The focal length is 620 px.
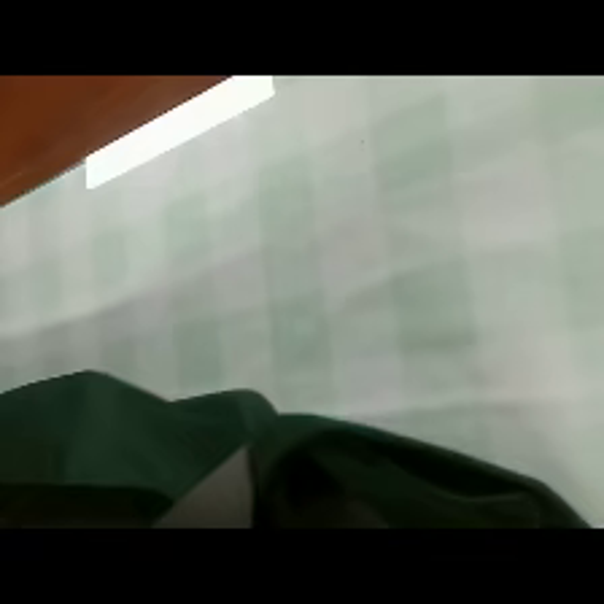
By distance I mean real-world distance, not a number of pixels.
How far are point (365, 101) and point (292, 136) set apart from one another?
45 mm

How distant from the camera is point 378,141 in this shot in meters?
0.304

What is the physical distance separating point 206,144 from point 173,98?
41 mm

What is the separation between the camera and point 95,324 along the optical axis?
444 millimetres

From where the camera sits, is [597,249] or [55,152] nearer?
[597,249]

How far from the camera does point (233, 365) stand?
0.364 metres

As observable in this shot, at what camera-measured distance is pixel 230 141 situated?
36.4 cm

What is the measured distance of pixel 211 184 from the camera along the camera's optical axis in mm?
373

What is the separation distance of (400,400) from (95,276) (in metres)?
0.248

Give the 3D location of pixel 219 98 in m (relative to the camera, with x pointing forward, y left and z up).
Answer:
(0.369, 0.025, 0.142)

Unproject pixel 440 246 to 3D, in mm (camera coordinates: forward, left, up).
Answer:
(285, -82, 41)

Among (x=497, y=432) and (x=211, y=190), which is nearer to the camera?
(x=497, y=432)

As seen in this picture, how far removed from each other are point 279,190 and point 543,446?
0.611 ft

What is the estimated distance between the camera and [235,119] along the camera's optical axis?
0.361 metres

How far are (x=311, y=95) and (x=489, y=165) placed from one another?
0.107 m

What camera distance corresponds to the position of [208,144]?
1.226ft

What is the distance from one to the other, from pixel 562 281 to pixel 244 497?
0.576 feet

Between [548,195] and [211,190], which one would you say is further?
[211,190]

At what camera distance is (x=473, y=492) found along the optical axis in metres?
0.273

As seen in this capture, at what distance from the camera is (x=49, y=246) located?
479 millimetres

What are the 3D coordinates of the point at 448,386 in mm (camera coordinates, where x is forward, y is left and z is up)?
(283, -86, -24)
